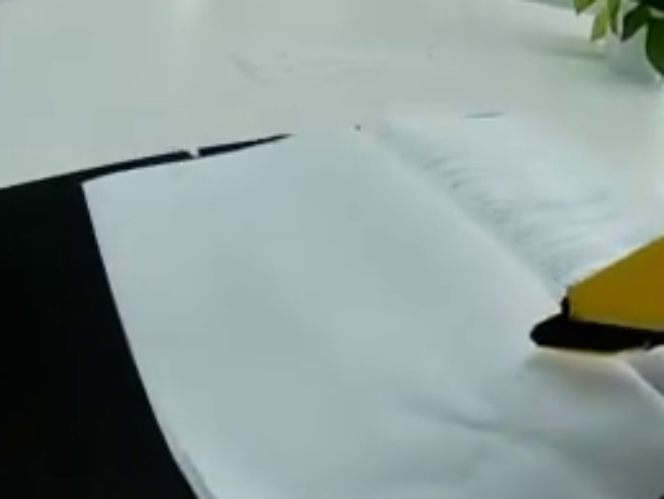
Looking at the point at (603, 276) and the point at (268, 371), what sits nearer the lens is the point at (603, 276).
Between the point at (536, 101) and the point at (621, 191), the nearer to the camera turns out to be the point at (621, 191).
The camera is separated from the point at (16, 286) by 8.7 inches.
